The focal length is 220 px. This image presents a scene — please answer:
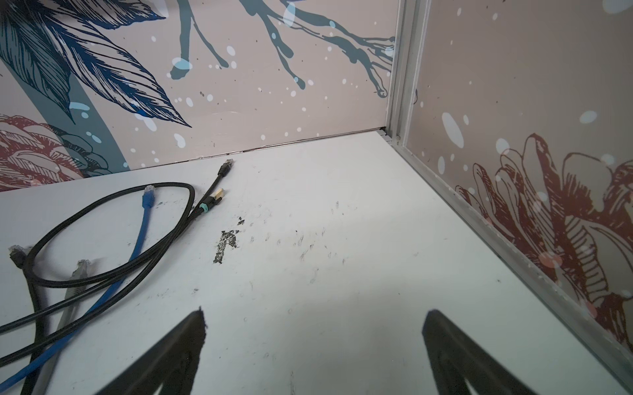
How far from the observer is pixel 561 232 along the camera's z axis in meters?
0.233

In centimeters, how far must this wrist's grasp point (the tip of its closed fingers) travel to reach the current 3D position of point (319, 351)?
10.5

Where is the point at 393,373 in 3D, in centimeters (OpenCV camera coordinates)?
(5.7, 12.2, 16.1)

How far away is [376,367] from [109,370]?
21.0 cm

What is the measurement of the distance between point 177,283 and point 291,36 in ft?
1.299

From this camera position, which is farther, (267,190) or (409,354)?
(267,190)

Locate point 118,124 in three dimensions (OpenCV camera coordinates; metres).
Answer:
(-0.367, -0.122, 0.414)

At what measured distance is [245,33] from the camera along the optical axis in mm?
379

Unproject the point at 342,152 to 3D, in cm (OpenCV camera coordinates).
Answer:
(5.0, -7.3, 40.9)

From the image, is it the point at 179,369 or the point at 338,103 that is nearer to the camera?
the point at 179,369

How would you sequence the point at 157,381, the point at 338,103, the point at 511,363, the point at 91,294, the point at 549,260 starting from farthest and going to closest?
1. the point at 338,103
2. the point at 549,260
3. the point at 91,294
4. the point at 511,363
5. the point at 157,381

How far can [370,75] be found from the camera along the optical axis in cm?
44.6

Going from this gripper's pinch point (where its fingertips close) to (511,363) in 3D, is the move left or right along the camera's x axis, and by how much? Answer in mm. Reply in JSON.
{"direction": "right", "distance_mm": 143}

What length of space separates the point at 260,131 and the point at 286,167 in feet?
0.448

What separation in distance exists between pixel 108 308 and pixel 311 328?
0.654 ft

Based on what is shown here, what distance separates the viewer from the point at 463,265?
0.222 meters

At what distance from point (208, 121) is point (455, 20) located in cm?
44.1

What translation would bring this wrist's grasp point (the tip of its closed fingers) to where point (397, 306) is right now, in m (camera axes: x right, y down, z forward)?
(0.074, 0.043, 0.103)

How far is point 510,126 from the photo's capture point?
0.868 feet

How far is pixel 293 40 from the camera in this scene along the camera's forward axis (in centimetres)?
39.5

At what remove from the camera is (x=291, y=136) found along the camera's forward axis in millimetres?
489

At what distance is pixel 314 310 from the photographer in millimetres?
200

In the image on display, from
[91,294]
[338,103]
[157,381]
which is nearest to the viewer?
[157,381]

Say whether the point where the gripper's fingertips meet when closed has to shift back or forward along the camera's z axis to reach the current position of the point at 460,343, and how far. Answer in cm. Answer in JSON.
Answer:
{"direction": "back", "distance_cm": 2.1}

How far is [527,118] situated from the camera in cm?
24.5

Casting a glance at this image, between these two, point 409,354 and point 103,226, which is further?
point 103,226

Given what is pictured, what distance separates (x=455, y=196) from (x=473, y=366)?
1.174 ft
